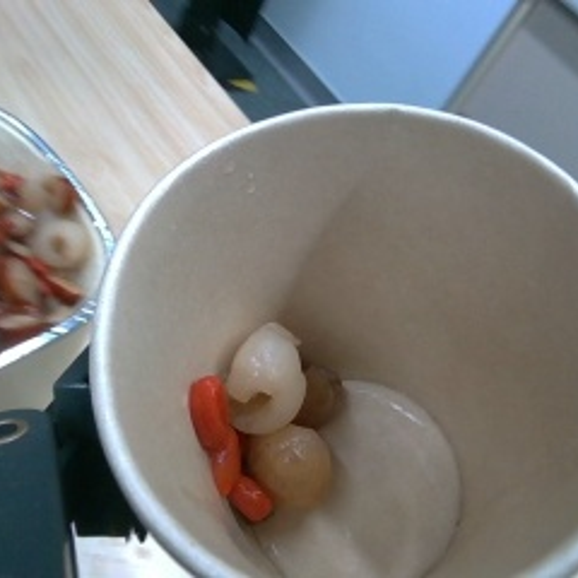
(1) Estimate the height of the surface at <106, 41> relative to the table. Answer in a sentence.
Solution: It's 0.0 inches up.
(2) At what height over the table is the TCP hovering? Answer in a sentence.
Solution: The tips are 8.9 inches up.
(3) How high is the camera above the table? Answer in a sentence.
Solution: It's 12.1 inches up.
